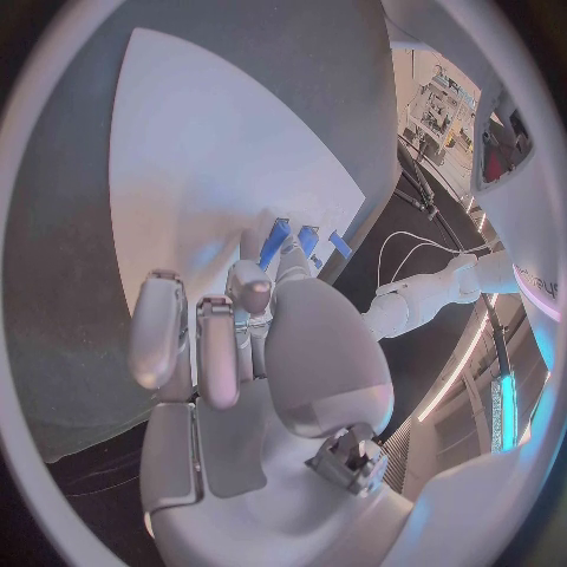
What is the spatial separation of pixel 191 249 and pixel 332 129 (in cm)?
15.4

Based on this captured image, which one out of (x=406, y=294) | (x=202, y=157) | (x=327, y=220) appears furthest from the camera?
(x=406, y=294)

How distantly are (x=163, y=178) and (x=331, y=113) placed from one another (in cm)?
14.2

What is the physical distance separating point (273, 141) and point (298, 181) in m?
0.048

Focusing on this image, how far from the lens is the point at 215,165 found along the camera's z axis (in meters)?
0.080

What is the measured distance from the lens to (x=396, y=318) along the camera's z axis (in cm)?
32.3

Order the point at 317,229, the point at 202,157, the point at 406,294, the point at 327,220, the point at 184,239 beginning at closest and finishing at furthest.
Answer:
1. the point at 202,157
2. the point at 184,239
3. the point at 317,229
4. the point at 327,220
5. the point at 406,294

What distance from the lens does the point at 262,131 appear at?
85mm

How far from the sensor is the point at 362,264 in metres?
0.726

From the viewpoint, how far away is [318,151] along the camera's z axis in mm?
130

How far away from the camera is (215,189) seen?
0.090 m

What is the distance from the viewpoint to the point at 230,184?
0.312 ft

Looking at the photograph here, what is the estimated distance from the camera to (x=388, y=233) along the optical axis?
628 mm

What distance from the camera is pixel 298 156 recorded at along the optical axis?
4.64 inches

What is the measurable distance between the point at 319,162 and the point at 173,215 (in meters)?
0.137

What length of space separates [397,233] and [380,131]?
0.568 meters

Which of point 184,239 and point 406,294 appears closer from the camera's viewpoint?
point 184,239

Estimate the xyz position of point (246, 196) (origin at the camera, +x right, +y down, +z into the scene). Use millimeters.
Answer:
(-24, -51, 110)

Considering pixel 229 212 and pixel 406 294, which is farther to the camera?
pixel 406 294

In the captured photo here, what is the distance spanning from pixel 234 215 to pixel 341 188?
0.558ft

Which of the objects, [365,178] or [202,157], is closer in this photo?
[202,157]

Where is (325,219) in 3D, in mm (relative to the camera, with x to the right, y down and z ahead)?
(70, -75, 223)

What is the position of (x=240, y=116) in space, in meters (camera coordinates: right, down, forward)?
(-0.021, -0.076, 0.070)
